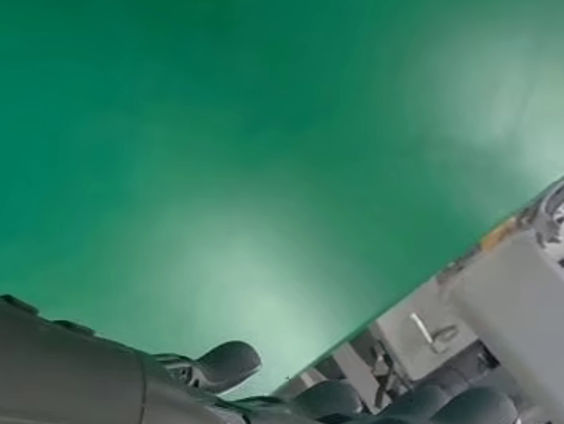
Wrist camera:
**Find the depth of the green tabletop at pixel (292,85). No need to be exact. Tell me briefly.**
Measured from the camera, the green tabletop at pixel (292,85) is 16 inches away.

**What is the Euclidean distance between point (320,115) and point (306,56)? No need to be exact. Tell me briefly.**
The 3D distance between point (320,115) and point (306,56) comes to 2 inches.

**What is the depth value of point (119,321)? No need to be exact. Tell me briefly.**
The z-distance from the camera to point (119,321) is 18 inches.

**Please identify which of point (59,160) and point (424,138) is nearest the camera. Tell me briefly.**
Of point (59,160) and point (424,138), the camera is closer to point (59,160).

